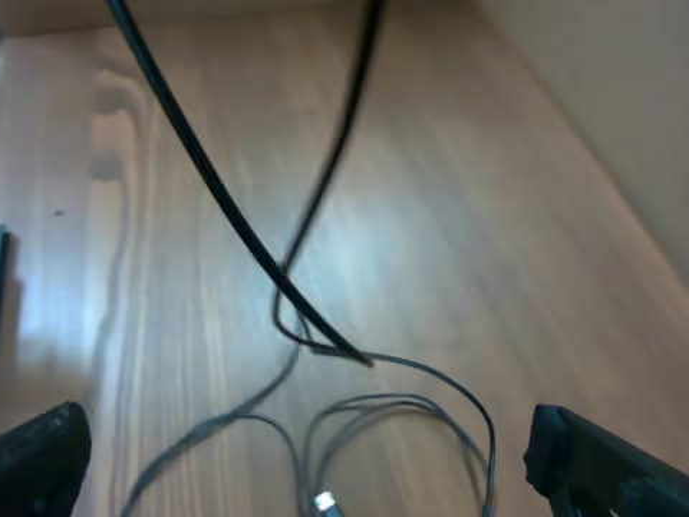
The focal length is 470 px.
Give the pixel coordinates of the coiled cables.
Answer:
(408,410)

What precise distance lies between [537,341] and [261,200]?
1.126 feet

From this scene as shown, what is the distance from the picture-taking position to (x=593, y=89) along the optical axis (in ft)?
2.083

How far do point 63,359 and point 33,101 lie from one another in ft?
1.321

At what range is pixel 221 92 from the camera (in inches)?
25.85

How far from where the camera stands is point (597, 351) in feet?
1.615

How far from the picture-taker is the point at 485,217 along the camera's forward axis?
574 millimetres

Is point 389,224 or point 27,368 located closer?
point 27,368

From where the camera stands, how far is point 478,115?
67.5 centimetres

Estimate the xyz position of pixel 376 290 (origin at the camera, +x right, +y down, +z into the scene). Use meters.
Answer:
(0.034, 0.035, 0.506)

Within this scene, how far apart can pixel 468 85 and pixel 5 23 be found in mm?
716

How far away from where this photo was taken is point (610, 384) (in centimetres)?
47.4

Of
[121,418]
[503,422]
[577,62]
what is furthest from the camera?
[577,62]

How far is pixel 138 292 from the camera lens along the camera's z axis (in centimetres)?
47.9

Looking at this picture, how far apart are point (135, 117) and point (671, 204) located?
680 mm

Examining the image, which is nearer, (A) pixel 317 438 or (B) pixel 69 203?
(A) pixel 317 438

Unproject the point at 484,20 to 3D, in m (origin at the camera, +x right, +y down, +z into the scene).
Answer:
(0.239, -0.408, 0.808)

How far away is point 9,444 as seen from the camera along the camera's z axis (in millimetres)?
69
